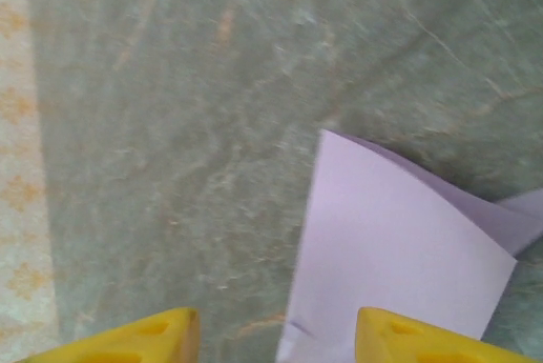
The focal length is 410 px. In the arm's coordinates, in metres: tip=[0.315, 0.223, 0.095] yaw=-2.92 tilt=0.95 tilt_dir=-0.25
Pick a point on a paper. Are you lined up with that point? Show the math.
Paper: at (388, 239)
Spot straight below the gripper: (448, 265)
Gap right in the image ≈ -0.025 m
Gap up in the image ≈ 0.005 m
Image right, in the arm's axes = (cos(yaw), sin(yaw)) = (cos(-2.92), sin(-2.92)) = (-0.976, -0.220)
Image up, in the arm's axes = (-sin(yaw), cos(yaw)) = (0.220, -0.976)
Move = gap right × image right + gap up × image up = -0.025 × (-0.976, -0.220) + 0.005 × (0.220, -0.976) = (0.026, 0.001) m
New position = tip + move = (0.315, 0.223) + (0.026, 0.001) = (0.341, 0.224) m
Length of the move = √(0.026² + 0.001²) = 0.026 m
Lined up (within 0.02 m)? 0.026 ≥ 0.02, so no
